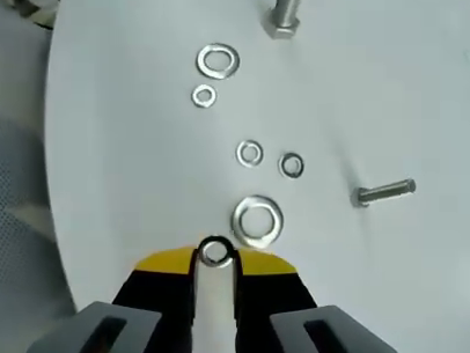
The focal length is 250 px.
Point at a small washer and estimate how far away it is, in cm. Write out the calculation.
Pixel: (215, 48)
Endpoints: (197, 61), (239, 61)
Span in the image = 239 - 197 = 42 px
Physical span ~ 3.4 cm
Depth = focal length * physical span / span in the image = 250 * 3.4 / 42 = 20.2 cm
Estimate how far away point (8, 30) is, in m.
0.174
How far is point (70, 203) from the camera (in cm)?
16.0
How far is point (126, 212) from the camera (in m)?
0.157
